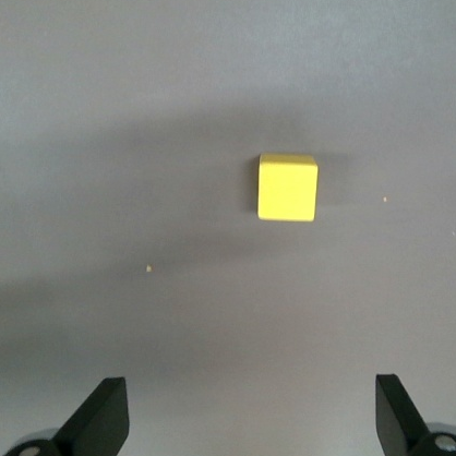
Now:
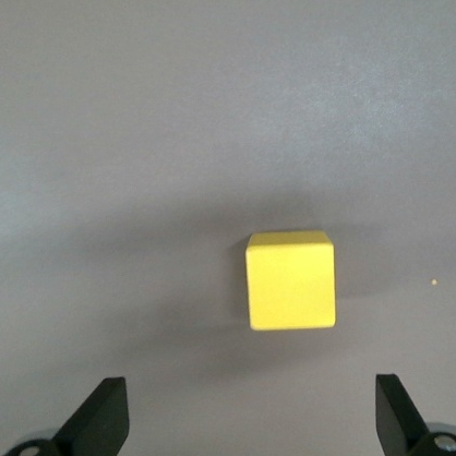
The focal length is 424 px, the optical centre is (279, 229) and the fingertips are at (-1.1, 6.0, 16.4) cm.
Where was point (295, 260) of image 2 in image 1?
[291, 174]
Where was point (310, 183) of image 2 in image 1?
[306, 114]
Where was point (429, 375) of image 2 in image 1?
[373, 262]
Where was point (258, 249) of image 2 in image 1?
[266, 164]
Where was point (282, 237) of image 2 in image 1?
[283, 158]
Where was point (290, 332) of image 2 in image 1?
[284, 222]
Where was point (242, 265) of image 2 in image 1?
[251, 176]
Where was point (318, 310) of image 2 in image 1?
[303, 210]
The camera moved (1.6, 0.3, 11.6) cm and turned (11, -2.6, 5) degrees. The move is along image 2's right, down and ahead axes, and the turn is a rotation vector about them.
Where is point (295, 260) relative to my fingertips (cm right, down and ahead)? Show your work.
Same point in image 1: (291, 174)
Lens distortion: small
Corrected for the turn = (291, 174) rotated by (-11, 2.6, -5) degrees = (309, 254)
Disparity in x = 309 - 295 = 14 px
Pixels from centre = 309 - 279 = 30 px
Depth = (focal length × move right - pixels from centre × move ahead) / disparity = (424 × 1.6 - 30 × 11.6) / 14 = (678.4 - 348) / 14 = 330.4 / 14 = 23.6 cm
Right of the camera = (x - centre x) × depth / focal length = (295 - 279) × 23.6 / 424 = 0.9 cm
Down from the camera = (y - centre y) × depth / focal length = (260 - 229) × 23.6 / 424 = 1.7 cm
From the fingertips = (right, down, depth) - fingertips = (0.9, 1.7, 23.6) - (-1.1, 6.0, 16.4) = (2.0, -4.3, 7.2) cm
Would the fingertips close on that exact spot? no
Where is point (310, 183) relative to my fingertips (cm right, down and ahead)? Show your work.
Same point in image 1: (306, 114)
Lens distortion: small, but the point shifts too little to triangulate reliably
Depth by eye ≈ 27.7 cm
Right of the camera = (x - centre x) × depth / focal length = (310 - 279) × 27.7 / 424 = 2.0 cm
Down from the camera = (y - centre y) × depth / focal length = (183 - 229) × 27.7 / 424 = -3.0 cm
From the fingertips = (right, down, depth) - fingertips = (2.0, -3.0, 27.7) - (-1.1, 6.0, 16.4) = (3.1, -9.0, 11.3) cm
Would the fingertips close on that exact spot? no
